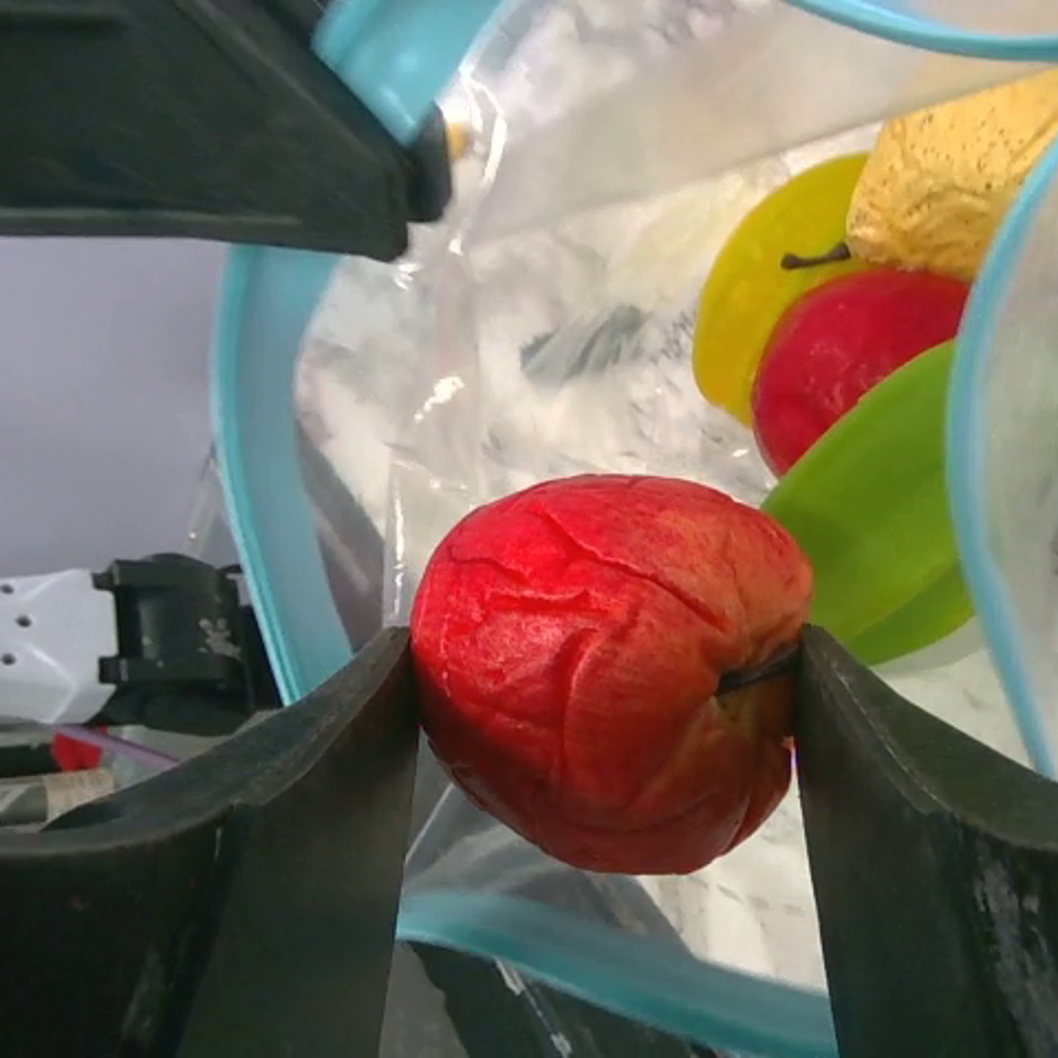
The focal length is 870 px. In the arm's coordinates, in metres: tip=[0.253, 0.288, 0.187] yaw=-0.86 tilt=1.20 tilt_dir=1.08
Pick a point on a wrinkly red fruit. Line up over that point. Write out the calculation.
Wrinkly red fruit: pixel (605, 686)
Where the gripper would land: (997, 663)
Error right in the image ~ 0.026 m (measured in the arm's xy plane; from this camera angle, the point appears left of the landing spot)
Error up in the image ~ -0.007 m
Image right, in the arm's axes = (cos(yaw), sin(yaw)) = (cos(-0.86), sin(-0.86)) = (0.652, -0.758)
Image up, in the arm's axes = (-sin(yaw), cos(yaw)) = (0.758, 0.652)
Move = error right * image right + error up * image up = 0.026 * (0.652, -0.758) + (-0.007) * (0.758, 0.652) = (0.012, -0.024) m
Goal = tip + move = (0.253, 0.288) + (0.012, -0.024) = (0.265, 0.264) m
Distance to move = sqrt(0.012**2 + (-0.024)**2) = 0.027 m
Lined up before the move (within 0.02 m)? 0.027 >= 0.02, so no
